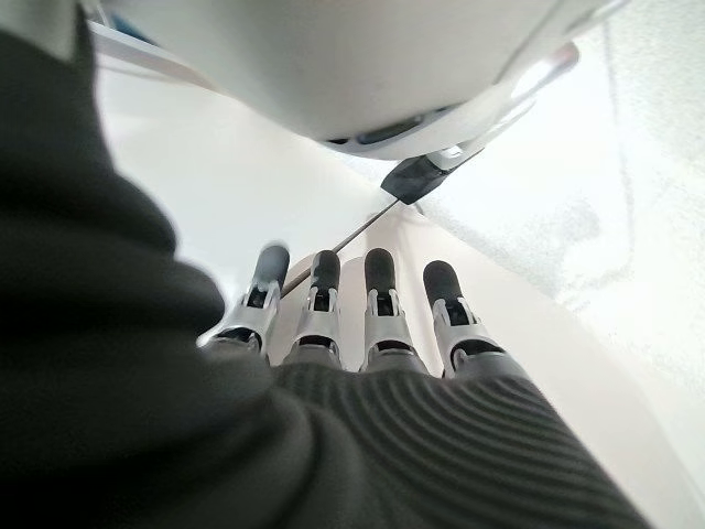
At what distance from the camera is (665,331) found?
46.6 cm

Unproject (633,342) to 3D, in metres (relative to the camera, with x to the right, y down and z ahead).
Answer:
(0.457, 0.109, 0.481)

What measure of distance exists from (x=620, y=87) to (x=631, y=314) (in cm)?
31.5

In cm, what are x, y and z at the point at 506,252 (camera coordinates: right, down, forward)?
(28.0, -2.4, 50.8)

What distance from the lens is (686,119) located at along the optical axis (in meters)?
0.41

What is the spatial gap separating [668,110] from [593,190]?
125 millimetres

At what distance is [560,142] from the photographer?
1.495 ft

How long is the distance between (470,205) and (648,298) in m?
0.28

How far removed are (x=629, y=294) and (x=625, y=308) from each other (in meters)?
0.02

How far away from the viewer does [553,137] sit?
0.46 m

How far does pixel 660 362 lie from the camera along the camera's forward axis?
474mm

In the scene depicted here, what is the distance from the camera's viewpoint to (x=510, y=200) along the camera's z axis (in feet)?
1.61

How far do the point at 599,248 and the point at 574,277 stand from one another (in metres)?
0.05

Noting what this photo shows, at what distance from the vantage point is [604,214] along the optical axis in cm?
46.0

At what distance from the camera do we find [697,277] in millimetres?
440

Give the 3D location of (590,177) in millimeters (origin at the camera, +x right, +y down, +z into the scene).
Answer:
(369, -127, 455)

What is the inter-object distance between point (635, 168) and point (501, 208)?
0.552 ft

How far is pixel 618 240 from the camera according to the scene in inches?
18.18
